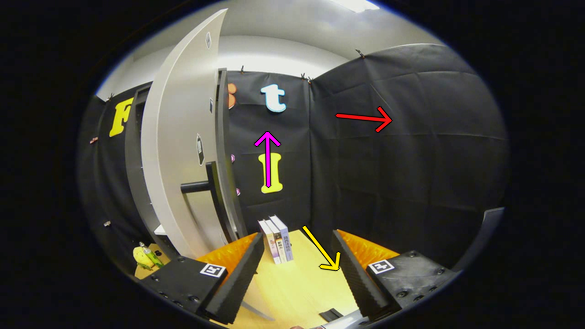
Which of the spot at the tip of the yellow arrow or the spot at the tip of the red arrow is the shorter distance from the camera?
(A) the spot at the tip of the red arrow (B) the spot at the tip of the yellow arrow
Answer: B
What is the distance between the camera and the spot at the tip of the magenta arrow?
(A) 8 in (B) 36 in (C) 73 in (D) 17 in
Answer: B
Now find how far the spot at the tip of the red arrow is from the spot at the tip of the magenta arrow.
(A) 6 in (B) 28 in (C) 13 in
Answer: B
